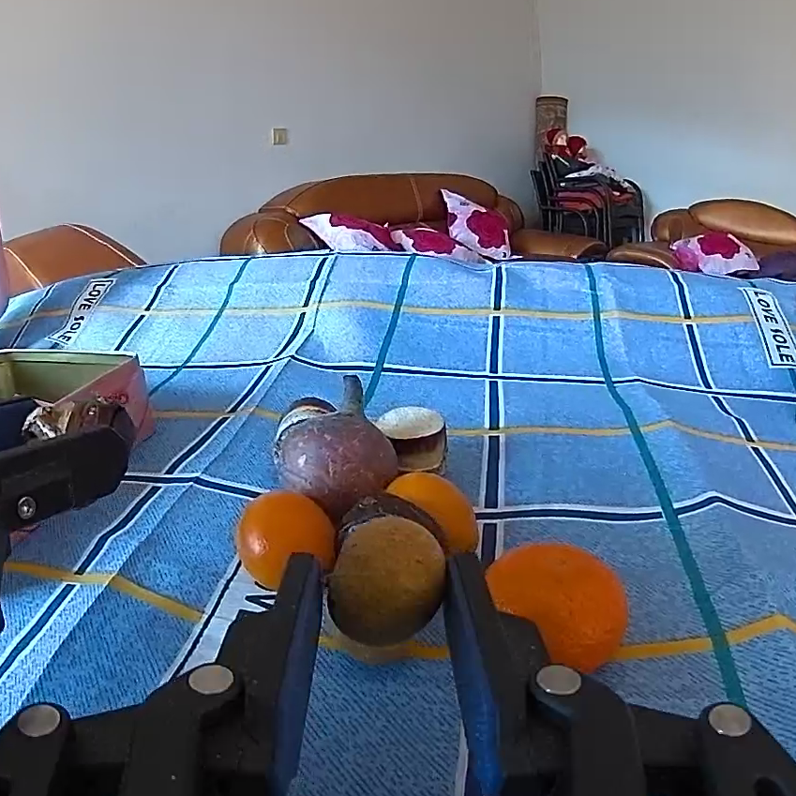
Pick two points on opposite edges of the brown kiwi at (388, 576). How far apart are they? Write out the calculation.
Real size ≈ 2.7 cm
Edge pixels: (366, 646), (408, 519)
Apparent size = sqrt((408 - 366)^2 + (646 - 519)^2) = 134 px
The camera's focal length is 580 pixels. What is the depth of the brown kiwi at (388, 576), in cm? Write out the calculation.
Distance = focal length * real size / apparent size = 580 * 2.7 / 134 = 11.7 cm
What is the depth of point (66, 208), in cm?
204.5
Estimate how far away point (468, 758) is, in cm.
13.2
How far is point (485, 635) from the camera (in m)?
0.085
